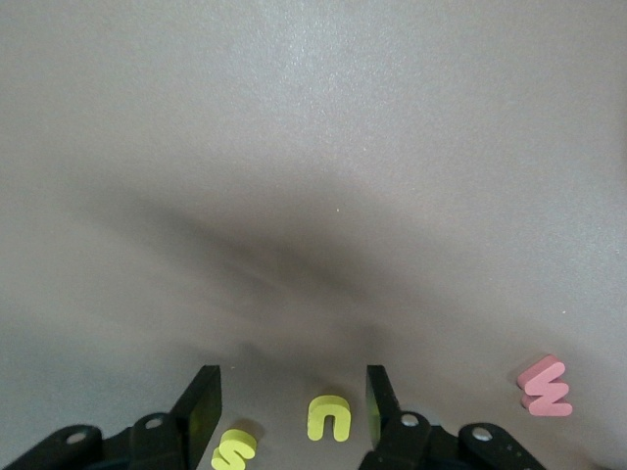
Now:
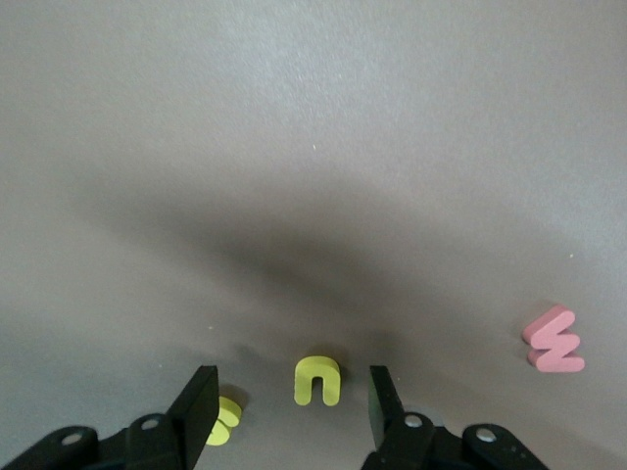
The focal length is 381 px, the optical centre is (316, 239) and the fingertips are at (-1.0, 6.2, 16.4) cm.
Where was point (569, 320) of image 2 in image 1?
[560, 370]
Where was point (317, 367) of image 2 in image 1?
[330, 406]
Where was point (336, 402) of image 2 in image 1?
[346, 438]
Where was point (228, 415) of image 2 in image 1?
[244, 447]
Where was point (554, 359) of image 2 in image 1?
[545, 405]
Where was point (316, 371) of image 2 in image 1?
[328, 410]
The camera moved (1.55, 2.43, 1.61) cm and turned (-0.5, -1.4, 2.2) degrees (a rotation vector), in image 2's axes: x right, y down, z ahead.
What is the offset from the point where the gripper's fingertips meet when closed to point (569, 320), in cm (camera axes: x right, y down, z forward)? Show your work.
Match in image 1: (560, 370)
Lens distortion: small
With the camera's turn undone = (560, 370) rotated by (0.5, 1.4, -2.2) degrees = (577, 359)
Parallax in y = 359 - 320 = 39 px
Pixels from centre = 359 - 239 = 120 px
Depth = (focal length × move down - pixels from centre × move ahead) / parallax = (381 × 2.43 - 120 × 1.61) / 39 = (925.83 - 193.2) / 39 = 732.63 / 39 = 18.8 cm
Right of the camera ≈ 12.6 cm
Down from the camera ≈ 4.1 cm
Offset = (right, down, depth) - fingertips = (12.6, 4.1, 18.8) - (-1.0, 6.2, 16.4) = (13.6, -2.1, 2.4) cm
Would the fingertips close on that exact spot? no
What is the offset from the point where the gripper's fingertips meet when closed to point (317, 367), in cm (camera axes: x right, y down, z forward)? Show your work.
Match in image 1: (330, 406)
Lens distortion: small
With the camera's turn undone = (330, 406) rotated by (0.5, 1.4, -2.2) degrees = (346, 401)
Parallax in y = 401 - 367 = 34 px
Pixels from centre = 401 - 239 = 162 px
Depth = (focal length × move down - pixels from centre × move ahead) / parallax = (381 × 2.43 - 162 × 1.61) / 34 = (925.83 - 260.82) / 34 = 665.01 / 34 = 19.6 cm
Right of the camera = (x - centre x) × depth / focal length = (317 - 316) × 19.6 / 381 = 0.1 cm
Down from the camera = (y - centre y) × depth / focal length = (367 - 239) × 19.6 / 381 = 6.6 cm
Offset = (right, down, depth) - fingertips = (0.1, 6.6, 19.6) - (-1.0, 6.2, 16.4) = (1.1, 0.4, 3.2) cm
Would the fingertips close on that exact spot? no
